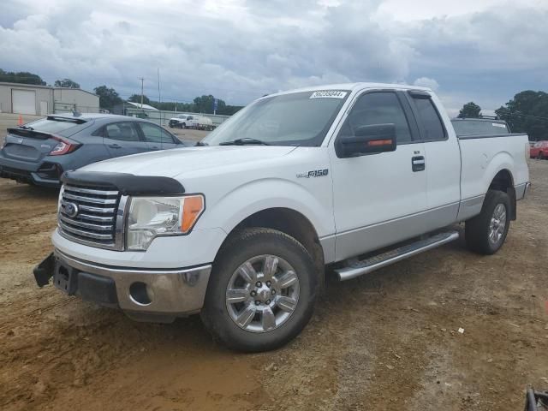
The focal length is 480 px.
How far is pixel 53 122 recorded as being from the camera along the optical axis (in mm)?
8547

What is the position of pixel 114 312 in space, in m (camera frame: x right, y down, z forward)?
(-1.29, 0.87, 3.88)

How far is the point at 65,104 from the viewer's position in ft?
191

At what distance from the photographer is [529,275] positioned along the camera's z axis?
17.4 feet

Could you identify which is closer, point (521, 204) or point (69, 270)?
point (69, 270)

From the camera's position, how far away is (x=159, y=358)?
326 cm

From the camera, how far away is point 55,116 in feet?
28.7

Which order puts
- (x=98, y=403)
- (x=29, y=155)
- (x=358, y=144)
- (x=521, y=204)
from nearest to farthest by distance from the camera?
(x=98, y=403), (x=358, y=144), (x=29, y=155), (x=521, y=204)

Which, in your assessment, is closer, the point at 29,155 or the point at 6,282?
the point at 6,282

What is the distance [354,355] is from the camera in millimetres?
3334

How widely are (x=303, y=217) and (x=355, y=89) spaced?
1410 mm

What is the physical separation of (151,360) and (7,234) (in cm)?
390

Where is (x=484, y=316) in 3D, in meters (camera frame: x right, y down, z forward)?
(1.80, 0.95, 4.11)

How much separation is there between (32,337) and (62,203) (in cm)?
100

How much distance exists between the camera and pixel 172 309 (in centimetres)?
287

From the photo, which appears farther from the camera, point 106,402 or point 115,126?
point 115,126

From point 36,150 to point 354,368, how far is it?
6.78m

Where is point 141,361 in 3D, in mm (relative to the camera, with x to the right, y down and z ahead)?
(-881, 1040, 3199)

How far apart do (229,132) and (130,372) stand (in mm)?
2405

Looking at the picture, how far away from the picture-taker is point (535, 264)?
18.9 ft

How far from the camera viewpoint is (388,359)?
331cm

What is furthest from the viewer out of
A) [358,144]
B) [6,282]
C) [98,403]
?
[6,282]

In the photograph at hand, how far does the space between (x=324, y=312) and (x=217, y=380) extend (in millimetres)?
1356
